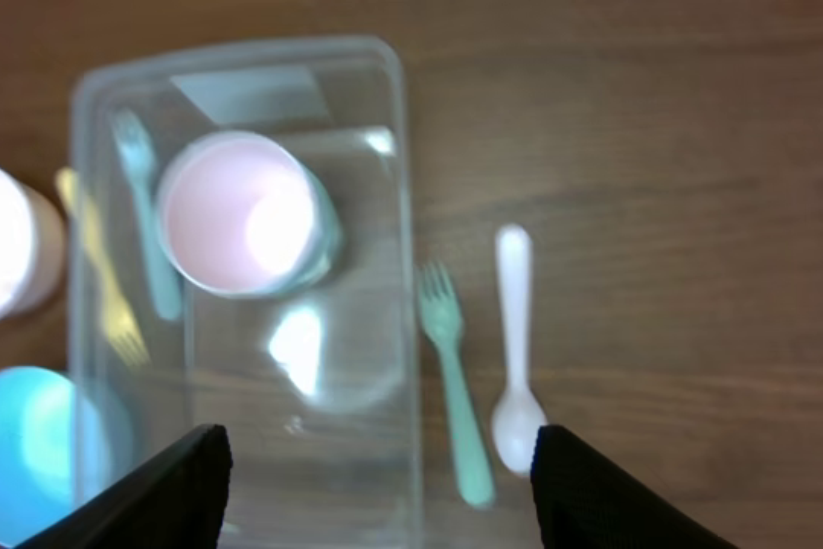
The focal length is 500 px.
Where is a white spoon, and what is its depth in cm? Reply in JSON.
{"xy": [517, 418], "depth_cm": 31.7}
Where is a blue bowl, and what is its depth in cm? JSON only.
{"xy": [12, 479], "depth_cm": 35.9}
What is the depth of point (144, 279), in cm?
36.9
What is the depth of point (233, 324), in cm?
35.7
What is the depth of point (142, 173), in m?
0.371
